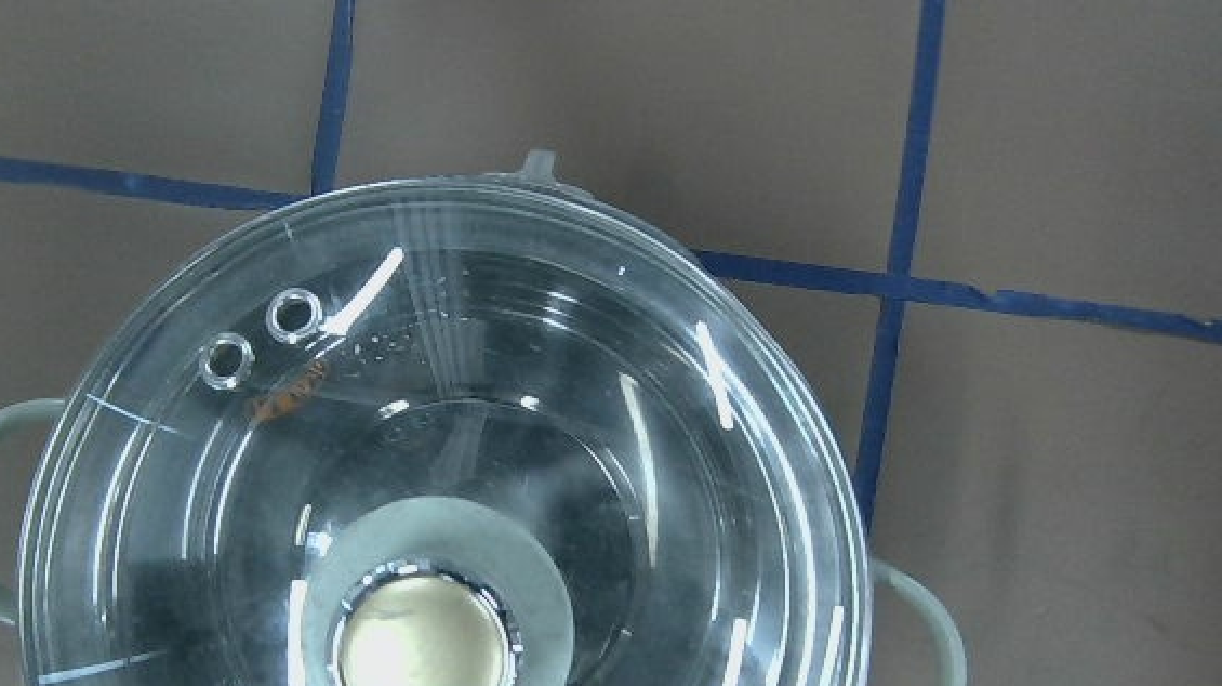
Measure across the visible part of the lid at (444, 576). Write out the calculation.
Real size ≈ 23.2 cm
Edge pixels: (22, 576), (866, 576)
Size in the image = 866 - 22 = 844 px
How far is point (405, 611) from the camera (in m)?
0.216
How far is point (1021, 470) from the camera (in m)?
0.406
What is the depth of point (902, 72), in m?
0.397
